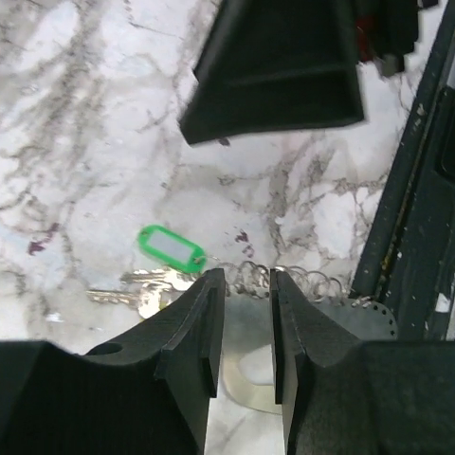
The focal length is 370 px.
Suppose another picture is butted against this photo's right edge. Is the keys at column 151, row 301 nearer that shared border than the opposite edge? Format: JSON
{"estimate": "no"}
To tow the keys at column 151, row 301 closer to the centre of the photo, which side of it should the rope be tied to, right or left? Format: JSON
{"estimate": "right"}
